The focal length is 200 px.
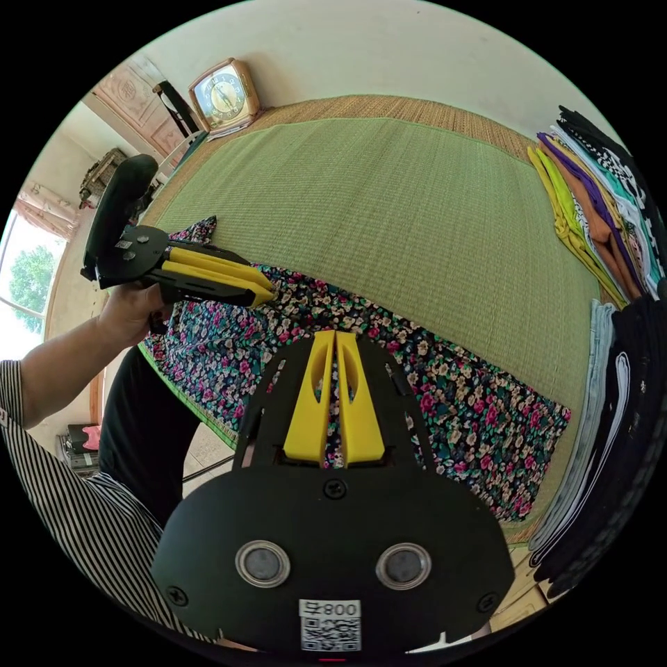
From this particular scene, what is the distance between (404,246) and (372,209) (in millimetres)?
87

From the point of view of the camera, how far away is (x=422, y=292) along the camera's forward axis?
227 millimetres

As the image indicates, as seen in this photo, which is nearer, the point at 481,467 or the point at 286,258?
the point at 481,467

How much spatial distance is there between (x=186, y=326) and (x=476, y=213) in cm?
53.3

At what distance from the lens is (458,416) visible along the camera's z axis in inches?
7.16

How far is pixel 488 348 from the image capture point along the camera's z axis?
196 mm

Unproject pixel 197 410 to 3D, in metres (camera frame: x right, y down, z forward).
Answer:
(-0.233, 0.119, 0.271)

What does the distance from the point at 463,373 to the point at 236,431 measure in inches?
11.86

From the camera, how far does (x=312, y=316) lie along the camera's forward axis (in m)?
0.247

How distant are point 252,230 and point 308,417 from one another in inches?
14.08

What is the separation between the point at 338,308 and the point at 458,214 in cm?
24.1

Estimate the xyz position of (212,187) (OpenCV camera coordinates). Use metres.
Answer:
(-0.328, -0.403, 0.366)

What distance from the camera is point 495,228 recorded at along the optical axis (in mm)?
215

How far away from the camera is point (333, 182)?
0.952ft

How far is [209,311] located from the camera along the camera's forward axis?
0.956 ft

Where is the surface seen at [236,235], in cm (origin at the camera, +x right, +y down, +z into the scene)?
(-18.8, -19.6, 31.3)

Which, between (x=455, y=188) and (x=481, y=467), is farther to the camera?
(x=455, y=188)

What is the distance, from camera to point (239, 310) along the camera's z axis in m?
0.273

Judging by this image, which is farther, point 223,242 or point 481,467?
point 223,242

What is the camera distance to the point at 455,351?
199 mm

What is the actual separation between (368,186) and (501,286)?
262 mm
